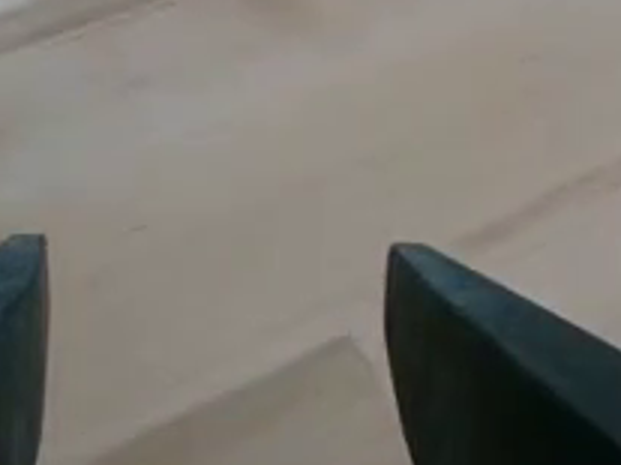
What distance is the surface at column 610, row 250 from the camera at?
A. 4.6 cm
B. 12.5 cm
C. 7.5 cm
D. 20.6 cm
D. 20.6 cm
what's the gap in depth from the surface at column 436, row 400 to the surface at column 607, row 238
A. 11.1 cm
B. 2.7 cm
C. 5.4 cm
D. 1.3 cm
A. 11.1 cm
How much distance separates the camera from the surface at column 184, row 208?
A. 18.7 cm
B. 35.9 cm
A. 18.7 cm
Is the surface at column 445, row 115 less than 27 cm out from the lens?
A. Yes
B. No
A. Yes
